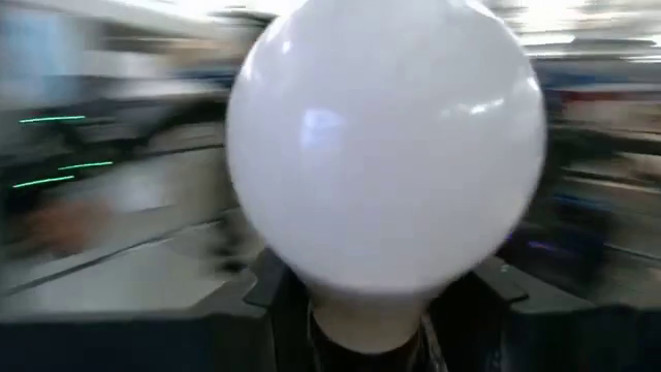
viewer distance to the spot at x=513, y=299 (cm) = 6.0
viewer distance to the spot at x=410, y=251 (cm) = 6.1
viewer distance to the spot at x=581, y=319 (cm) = 4.5
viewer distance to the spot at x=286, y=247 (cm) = 6.6
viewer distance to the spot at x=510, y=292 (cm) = 6.3
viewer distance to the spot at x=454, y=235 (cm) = 6.1
